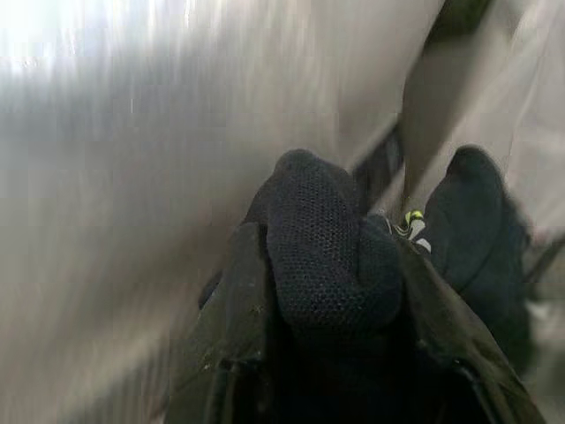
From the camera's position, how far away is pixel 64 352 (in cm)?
15.6

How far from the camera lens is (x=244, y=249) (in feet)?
0.250

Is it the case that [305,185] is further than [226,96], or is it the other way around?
[226,96]

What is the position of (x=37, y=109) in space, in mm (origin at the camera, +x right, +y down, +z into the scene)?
(-75, -31, 106)

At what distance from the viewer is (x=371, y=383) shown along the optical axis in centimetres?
6.8

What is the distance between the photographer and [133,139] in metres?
0.129

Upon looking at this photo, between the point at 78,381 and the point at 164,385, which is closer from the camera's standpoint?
the point at 78,381

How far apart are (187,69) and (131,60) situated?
2.1cm

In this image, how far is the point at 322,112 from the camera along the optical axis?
0.227m

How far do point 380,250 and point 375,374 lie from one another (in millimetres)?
23

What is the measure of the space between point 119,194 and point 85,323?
0.064 meters

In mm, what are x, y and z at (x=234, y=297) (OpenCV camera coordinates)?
(-10, 15, 65)

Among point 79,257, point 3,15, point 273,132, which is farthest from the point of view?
point 273,132

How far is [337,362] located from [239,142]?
122 mm

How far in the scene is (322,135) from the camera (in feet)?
0.780

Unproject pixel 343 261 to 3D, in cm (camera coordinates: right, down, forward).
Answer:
(1.0, 0.9, 6.6)

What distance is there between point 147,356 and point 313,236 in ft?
0.564

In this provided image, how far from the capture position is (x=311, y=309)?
61 mm

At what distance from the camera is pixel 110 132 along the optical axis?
122 millimetres

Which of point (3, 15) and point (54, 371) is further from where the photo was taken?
point (54, 371)

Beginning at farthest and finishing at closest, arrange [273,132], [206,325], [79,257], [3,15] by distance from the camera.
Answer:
[273,132]
[79,257]
[3,15]
[206,325]

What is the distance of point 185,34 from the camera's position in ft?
0.428
